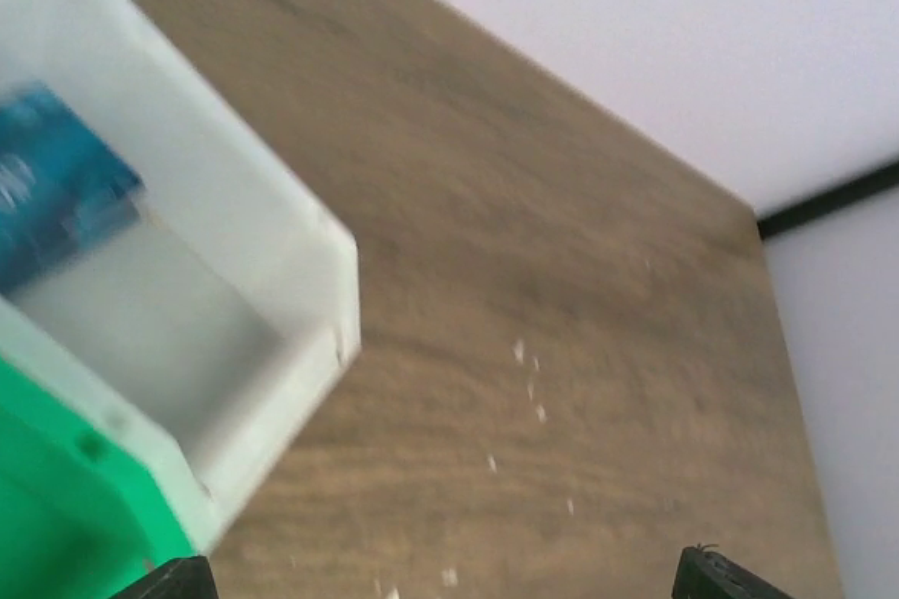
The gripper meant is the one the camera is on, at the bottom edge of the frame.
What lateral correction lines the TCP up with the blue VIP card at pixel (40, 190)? left: 154 millimeters
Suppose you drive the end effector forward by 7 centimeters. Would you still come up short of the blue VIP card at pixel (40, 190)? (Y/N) Y
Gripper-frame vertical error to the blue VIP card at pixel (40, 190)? up: 39 millimeters
